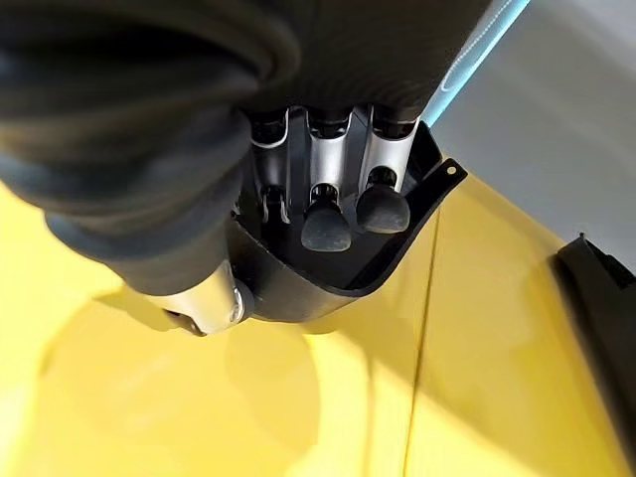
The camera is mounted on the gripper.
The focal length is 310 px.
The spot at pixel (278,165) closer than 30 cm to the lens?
yes
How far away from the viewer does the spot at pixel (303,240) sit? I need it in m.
0.133 m
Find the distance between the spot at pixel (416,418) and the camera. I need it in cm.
19.2 cm
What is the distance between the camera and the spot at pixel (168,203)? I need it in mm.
64 mm
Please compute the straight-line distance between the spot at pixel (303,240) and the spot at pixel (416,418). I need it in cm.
14.0 cm
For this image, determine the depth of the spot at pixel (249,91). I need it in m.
0.065 m
